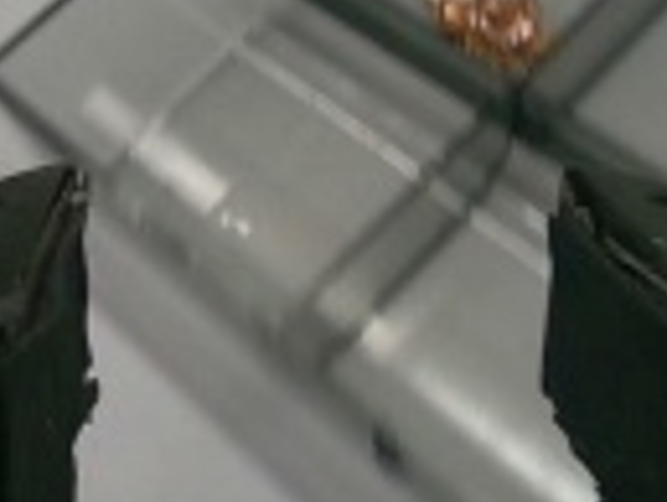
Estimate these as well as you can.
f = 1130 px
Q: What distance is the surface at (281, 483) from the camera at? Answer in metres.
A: That's 0.189 m.
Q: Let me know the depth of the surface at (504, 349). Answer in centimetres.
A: Roughly 19.4 cm.
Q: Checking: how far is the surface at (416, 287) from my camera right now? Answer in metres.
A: Maybe 0.201 m.
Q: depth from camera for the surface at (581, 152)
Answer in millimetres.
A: The camera is 205 mm from the surface at (581, 152).
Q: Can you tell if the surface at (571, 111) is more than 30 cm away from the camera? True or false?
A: False.
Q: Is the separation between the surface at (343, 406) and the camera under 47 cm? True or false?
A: True.
